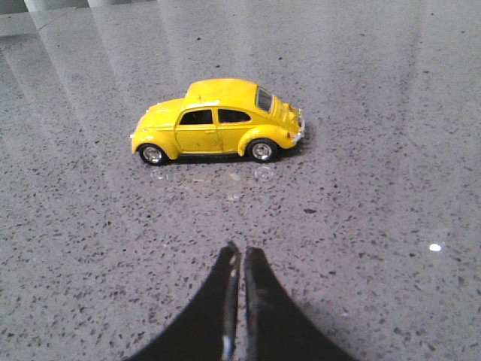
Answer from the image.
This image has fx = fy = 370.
Q1. Report the depth value at the yellow beetle. (in centimetres) No need to be exact. Just the number.
A1. 21

Q2. width of the yellow beetle, in centimetres? No need to be exact. Just the number.
A2. 5

Q3. What is the true length of the yellow beetle, not its size in pixels, in centimetres? No need to be exact. Just the number.
A3. 10

